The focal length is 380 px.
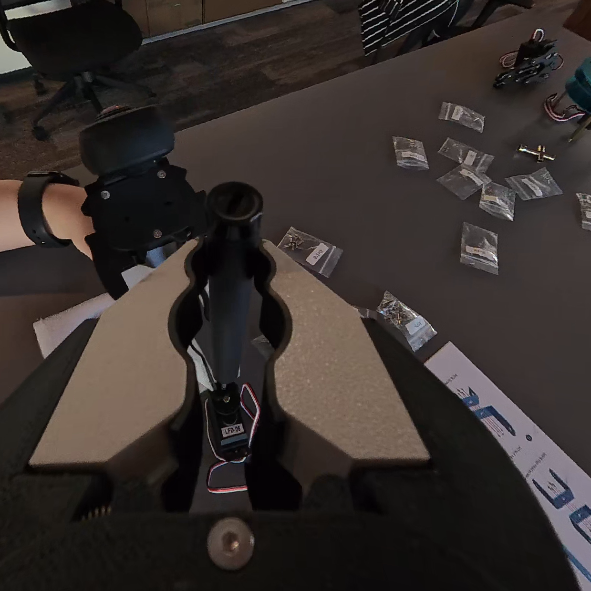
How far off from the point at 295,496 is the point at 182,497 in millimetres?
82

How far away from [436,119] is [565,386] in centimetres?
38.0

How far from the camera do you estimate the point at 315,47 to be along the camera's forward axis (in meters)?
2.614

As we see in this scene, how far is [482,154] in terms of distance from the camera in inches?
21.65

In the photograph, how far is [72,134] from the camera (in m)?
1.775

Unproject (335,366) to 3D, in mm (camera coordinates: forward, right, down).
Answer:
(85, 8, 15)

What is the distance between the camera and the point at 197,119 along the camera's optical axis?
6.649ft

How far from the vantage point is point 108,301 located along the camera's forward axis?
331 mm

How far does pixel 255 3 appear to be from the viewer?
2656 millimetres

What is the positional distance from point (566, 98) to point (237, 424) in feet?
2.377

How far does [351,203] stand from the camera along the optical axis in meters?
0.459

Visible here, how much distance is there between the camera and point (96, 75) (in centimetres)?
182.0

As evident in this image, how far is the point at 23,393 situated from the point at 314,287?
0.074m

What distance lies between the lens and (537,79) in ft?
2.164

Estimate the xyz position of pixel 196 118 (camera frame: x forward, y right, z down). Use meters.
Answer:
(2.032, -0.561, -0.996)

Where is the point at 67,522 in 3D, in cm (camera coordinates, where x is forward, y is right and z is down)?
(5.3, -3.3, 3.3)

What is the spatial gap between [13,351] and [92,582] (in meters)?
0.327
